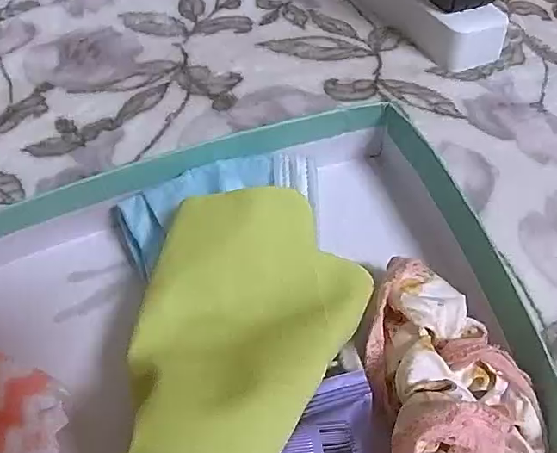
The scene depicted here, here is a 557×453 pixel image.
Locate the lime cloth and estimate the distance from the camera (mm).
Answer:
(227, 391), 132 mm

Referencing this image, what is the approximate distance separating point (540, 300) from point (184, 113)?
187 millimetres

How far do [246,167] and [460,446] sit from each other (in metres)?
0.127

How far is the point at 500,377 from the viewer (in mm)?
155

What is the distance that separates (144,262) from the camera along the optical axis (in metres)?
0.197

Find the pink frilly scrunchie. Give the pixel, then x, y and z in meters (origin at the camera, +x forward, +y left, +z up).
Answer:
(451, 400), at (0.140, -0.051, -0.047)

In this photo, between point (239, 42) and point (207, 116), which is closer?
point (207, 116)

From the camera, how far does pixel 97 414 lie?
0.172m

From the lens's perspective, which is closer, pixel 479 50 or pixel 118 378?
pixel 118 378

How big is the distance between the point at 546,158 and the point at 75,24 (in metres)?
0.293

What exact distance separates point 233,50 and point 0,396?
22.3cm

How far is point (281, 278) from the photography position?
0.172m

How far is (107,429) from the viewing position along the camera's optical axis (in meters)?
0.169

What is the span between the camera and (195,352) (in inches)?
5.99

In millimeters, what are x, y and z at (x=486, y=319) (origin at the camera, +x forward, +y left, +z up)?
(180, -76, -30)

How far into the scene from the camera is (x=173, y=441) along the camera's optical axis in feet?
0.388

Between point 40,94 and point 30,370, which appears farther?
point 40,94

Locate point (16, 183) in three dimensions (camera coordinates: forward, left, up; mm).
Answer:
(243, 129, 26)

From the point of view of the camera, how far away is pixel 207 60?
28.8cm
